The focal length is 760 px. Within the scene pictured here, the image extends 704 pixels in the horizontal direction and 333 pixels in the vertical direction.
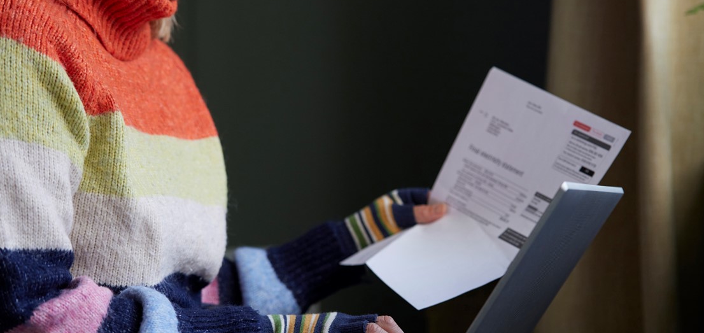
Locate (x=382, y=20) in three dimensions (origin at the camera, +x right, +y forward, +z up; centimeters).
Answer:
(8, 198, 38)

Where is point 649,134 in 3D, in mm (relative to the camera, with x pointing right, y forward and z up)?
(511, 1307, 56)

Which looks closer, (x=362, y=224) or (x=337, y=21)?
(x=362, y=224)

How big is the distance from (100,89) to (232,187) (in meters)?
1.25

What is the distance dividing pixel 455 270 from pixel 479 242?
88mm

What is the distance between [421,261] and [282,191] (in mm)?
999

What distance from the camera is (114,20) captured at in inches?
38.7

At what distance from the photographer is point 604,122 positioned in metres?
1.08

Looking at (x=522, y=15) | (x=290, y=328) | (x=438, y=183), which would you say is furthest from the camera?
(x=522, y=15)

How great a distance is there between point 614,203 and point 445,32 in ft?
3.80

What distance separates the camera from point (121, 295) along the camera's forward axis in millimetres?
801

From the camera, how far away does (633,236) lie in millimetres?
1405

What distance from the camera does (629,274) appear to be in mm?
1415

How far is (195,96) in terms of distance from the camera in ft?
4.14

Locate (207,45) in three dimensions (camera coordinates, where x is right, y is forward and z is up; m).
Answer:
(-0.40, 2.10, 0.33)

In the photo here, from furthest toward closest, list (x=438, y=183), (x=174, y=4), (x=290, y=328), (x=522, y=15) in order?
(x=522, y=15)
(x=438, y=183)
(x=174, y=4)
(x=290, y=328)

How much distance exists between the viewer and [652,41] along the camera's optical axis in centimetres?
132

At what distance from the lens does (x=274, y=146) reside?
6.80 feet

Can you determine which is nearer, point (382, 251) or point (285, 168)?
point (382, 251)

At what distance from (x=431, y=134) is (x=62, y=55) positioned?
4.14 ft

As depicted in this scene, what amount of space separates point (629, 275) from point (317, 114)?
3.07ft

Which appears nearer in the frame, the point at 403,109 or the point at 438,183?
the point at 438,183

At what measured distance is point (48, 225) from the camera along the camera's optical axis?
747 millimetres
